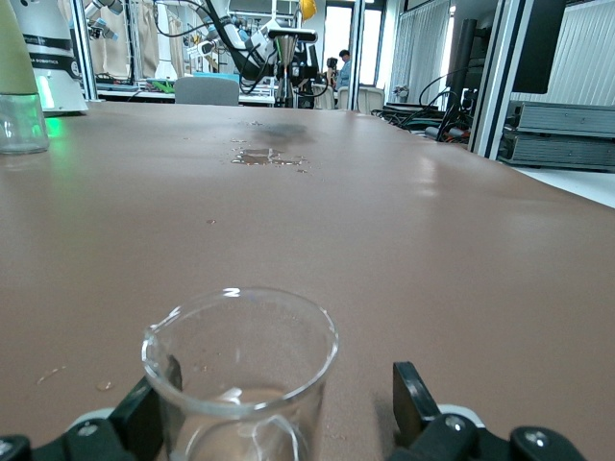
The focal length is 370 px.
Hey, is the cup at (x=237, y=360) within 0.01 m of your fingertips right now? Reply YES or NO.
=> NO
